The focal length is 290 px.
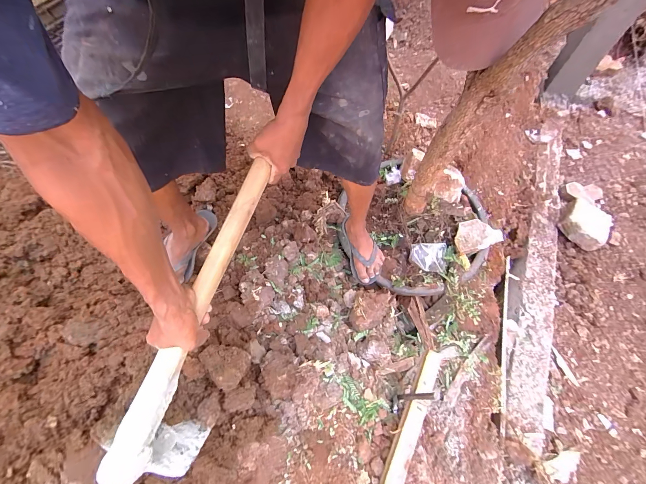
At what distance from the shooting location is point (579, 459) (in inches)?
40.15

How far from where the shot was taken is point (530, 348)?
118.0cm

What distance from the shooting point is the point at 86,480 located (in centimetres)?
48.6

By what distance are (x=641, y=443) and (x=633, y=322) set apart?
0.46 meters

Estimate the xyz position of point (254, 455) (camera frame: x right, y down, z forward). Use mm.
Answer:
(-155, 485, 648)

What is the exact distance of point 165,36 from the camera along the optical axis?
37.5 cm

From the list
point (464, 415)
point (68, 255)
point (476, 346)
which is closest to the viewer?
point (68, 255)

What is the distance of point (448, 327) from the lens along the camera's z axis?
1091 millimetres

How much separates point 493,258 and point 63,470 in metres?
1.44

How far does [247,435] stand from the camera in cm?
62.6

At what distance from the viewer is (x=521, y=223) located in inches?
56.95

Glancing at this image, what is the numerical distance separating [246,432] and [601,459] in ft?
4.14

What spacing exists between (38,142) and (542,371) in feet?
5.10

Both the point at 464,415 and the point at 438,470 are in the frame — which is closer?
the point at 438,470

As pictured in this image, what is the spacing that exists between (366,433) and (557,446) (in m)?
0.82

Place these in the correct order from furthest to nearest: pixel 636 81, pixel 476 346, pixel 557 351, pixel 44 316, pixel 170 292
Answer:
pixel 636 81, pixel 557 351, pixel 476 346, pixel 44 316, pixel 170 292

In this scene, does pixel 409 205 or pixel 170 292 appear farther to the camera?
pixel 409 205

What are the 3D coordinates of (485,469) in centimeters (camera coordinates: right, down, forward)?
(51.0, 71.4, 89.5)

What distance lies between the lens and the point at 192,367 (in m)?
0.56

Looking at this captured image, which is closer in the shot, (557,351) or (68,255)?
(68,255)

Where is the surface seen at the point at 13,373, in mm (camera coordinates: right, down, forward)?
(-606, 259, 559)

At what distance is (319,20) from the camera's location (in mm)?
324

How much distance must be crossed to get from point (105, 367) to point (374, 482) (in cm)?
65.7
